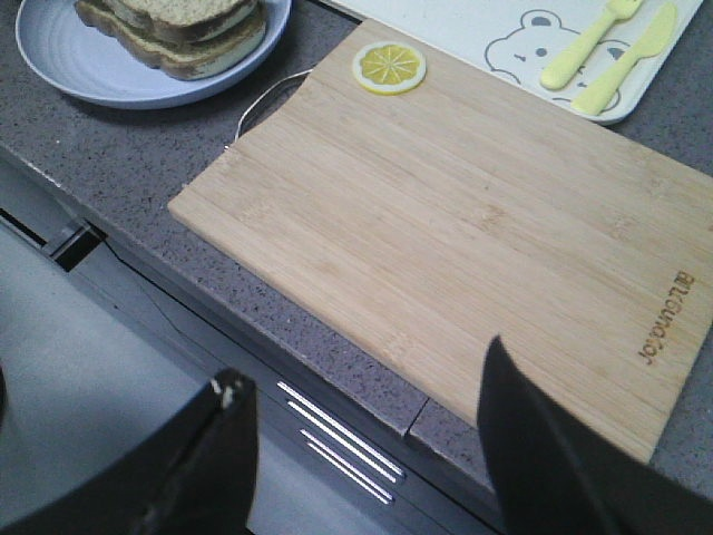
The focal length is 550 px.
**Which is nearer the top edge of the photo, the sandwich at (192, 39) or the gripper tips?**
The sandwich at (192, 39) is closer to the top edge than the gripper tips.

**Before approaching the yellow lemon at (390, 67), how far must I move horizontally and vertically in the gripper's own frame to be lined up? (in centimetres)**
It's 2.4 cm right and 5.7 cm up in the gripper's frame.

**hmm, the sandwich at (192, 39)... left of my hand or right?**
My answer: left.

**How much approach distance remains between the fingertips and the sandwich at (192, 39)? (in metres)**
0.361 m in the pointing direction.

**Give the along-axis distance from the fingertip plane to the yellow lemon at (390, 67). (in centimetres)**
36.0 cm.

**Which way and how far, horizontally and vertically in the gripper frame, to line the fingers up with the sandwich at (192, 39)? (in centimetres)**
The alignment correction needed for the sandwich at (192, 39) in the tool frame is 13.1 cm left and 7.7 cm up.

